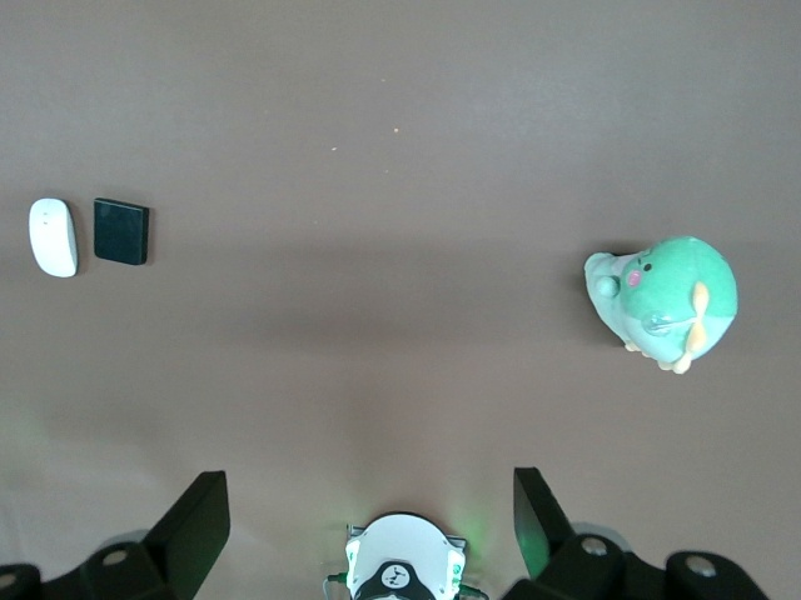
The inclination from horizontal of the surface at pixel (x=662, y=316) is 28°.
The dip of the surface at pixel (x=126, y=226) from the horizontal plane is 0°.
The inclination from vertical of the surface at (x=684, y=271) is 57°.
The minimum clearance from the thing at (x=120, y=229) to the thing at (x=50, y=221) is 3.3 centimeters.
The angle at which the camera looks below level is 72°.
